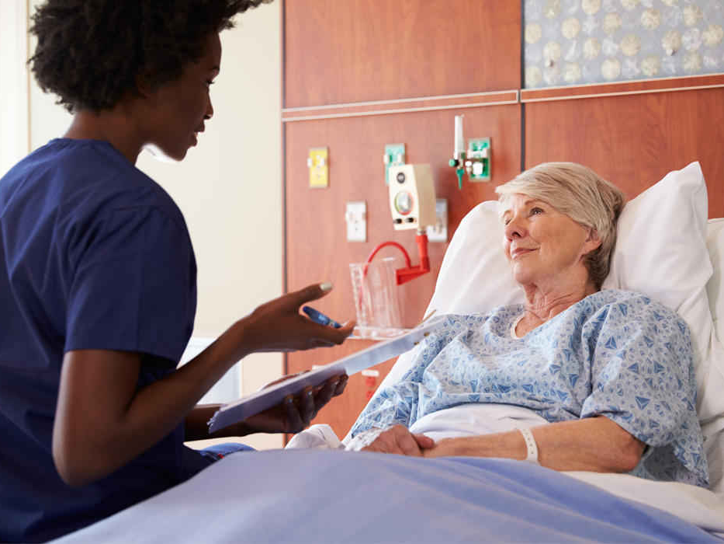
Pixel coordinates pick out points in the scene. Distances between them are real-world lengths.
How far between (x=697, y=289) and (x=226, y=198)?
2445mm

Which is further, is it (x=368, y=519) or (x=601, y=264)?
(x=601, y=264)

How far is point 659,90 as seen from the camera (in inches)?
95.0

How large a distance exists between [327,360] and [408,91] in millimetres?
1185

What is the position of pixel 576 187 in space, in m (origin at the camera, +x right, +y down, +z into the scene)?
(0.58, -0.23, 1.89)

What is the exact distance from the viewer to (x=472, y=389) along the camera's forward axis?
1.78m

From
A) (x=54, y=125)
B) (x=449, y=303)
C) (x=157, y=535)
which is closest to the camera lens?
(x=157, y=535)

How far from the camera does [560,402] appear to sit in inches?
63.2

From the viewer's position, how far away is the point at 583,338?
65.5 inches

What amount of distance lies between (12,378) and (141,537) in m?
0.29

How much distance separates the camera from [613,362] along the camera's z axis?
1534mm

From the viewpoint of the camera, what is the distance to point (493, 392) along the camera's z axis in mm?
1709

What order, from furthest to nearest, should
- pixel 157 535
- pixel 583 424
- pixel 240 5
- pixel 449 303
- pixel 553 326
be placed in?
pixel 449 303 → pixel 553 326 → pixel 583 424 → pixel 240 5 → pixel 157 535

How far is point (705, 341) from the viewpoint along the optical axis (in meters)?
1.71

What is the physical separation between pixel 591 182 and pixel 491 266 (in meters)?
0.40

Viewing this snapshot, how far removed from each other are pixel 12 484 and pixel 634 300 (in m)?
1.37

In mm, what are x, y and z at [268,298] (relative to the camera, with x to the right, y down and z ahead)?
(-471, 131, 3549)

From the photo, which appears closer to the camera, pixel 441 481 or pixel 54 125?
pixel 441 481

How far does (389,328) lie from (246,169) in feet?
4.07

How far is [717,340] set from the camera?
1.74 meters

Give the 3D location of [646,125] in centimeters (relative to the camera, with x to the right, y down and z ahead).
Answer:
(99, -51, 245)

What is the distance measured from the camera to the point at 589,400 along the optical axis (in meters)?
1.51
